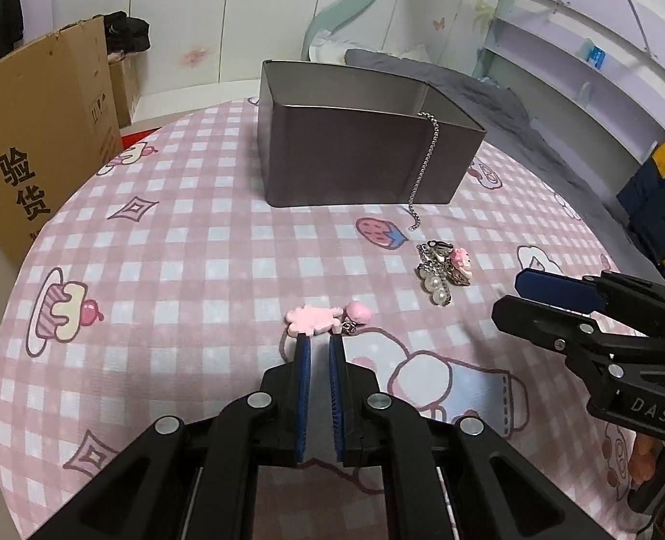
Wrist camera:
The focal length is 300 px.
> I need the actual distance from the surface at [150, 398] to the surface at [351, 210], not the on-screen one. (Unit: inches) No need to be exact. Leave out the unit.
6
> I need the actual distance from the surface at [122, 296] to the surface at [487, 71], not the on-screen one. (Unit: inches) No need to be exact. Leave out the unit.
84
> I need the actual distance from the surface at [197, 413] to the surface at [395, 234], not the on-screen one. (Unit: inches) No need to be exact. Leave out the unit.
6
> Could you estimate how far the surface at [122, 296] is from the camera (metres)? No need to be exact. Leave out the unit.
0.12
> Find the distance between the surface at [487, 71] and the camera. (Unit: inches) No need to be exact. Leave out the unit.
56
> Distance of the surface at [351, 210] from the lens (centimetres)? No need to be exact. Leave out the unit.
19
